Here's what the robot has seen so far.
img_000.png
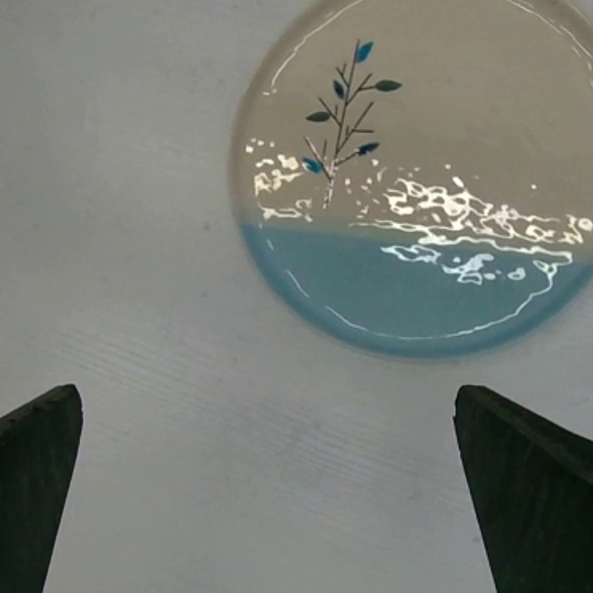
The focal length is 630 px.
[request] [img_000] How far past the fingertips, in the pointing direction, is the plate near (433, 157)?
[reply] Roughly 195mm.
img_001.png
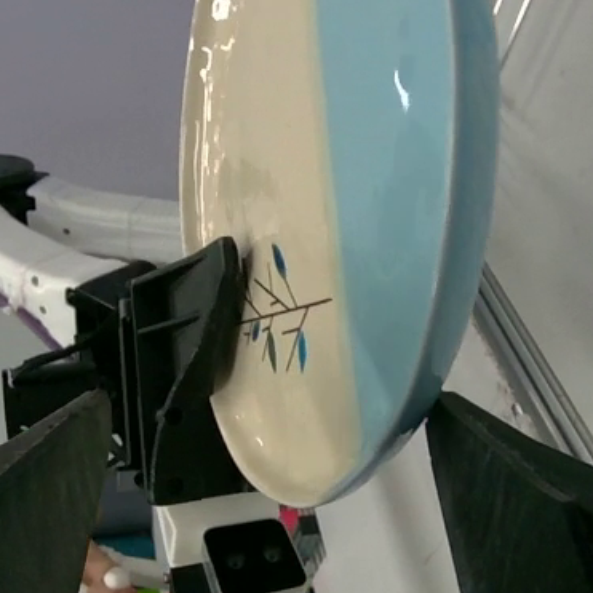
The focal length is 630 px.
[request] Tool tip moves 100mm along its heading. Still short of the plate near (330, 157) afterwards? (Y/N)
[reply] N
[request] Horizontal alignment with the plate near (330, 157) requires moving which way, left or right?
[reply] The plate near (330, 157)? right.
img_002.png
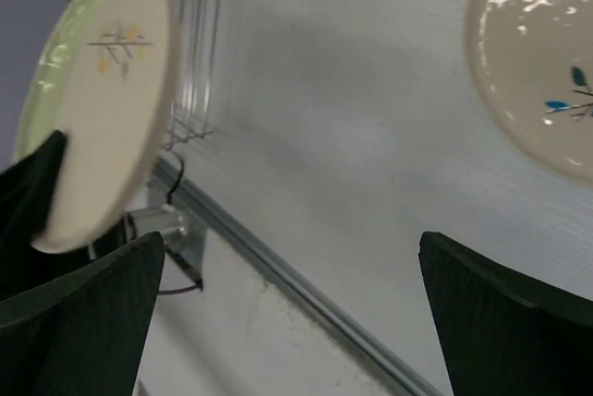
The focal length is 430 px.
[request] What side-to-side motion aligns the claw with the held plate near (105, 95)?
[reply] Roughly 122mm to the left for the held plate near (105, 95).
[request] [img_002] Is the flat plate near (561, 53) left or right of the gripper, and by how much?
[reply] 176mm to the right or so.
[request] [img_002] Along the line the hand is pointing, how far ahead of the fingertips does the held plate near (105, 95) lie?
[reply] The held plate near (105, 95) is 145mm ahead.
